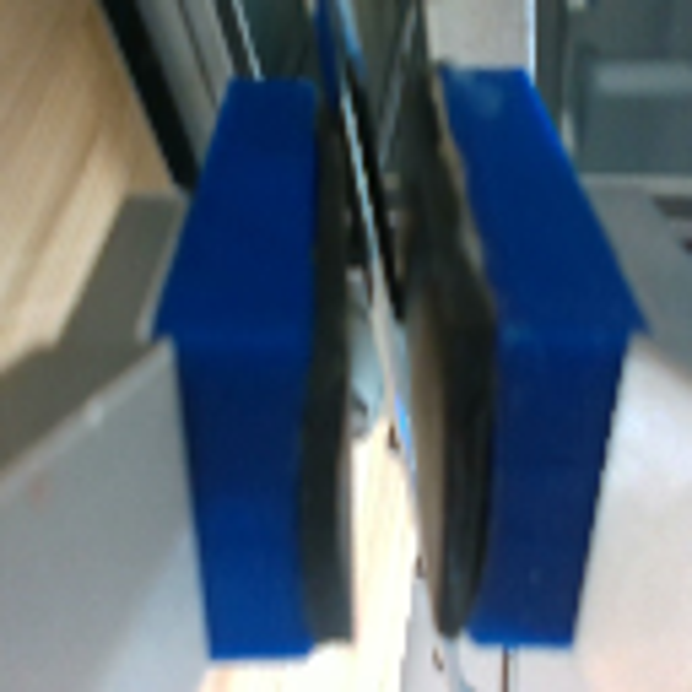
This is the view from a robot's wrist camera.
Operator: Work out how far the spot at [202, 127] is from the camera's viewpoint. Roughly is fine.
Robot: 19 cm from the camera.
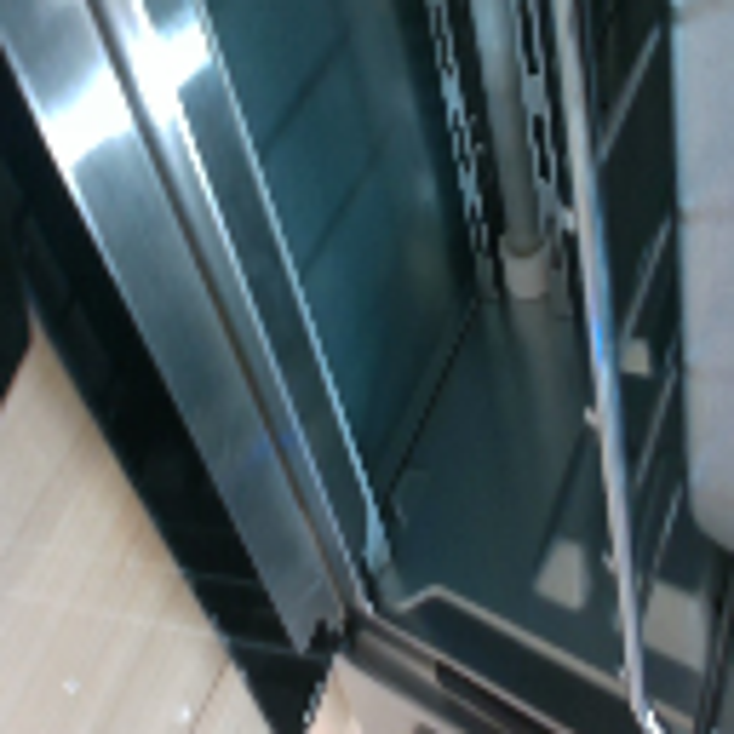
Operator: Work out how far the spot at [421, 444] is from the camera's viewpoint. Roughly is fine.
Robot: 20 cm from the camera.
